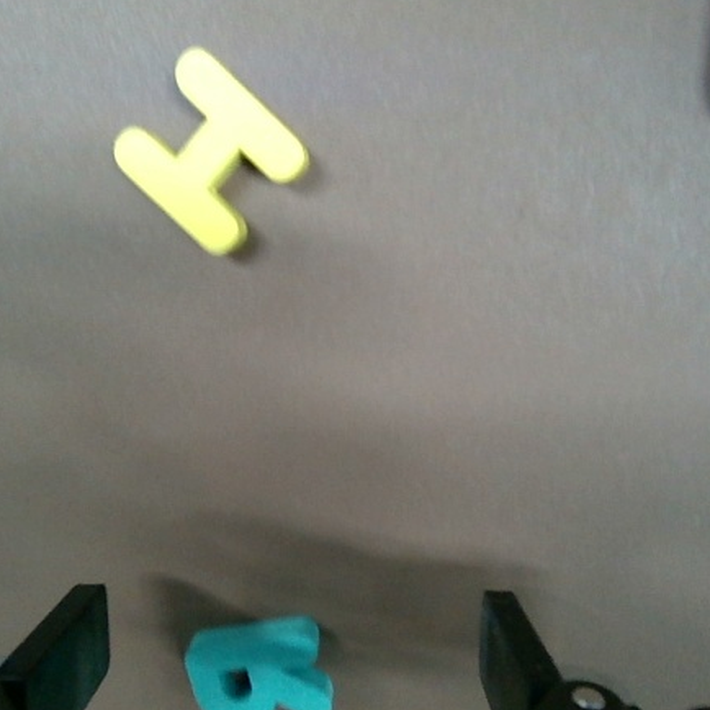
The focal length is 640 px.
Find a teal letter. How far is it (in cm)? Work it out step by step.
Location: (257, 674)
Endpoints: (192, 686), (318, 667)
Size in pixels = sqrt((318 - 192)**2 + (686 - 667)**2) = 127 px
Actual size ~ 3.2 cm
Depth = focal length * actual size / size in pixels = 640 * 3.2 / 127 = 16.1 cm
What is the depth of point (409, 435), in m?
0.147
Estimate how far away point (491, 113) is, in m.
0.130
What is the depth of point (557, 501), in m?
0.147
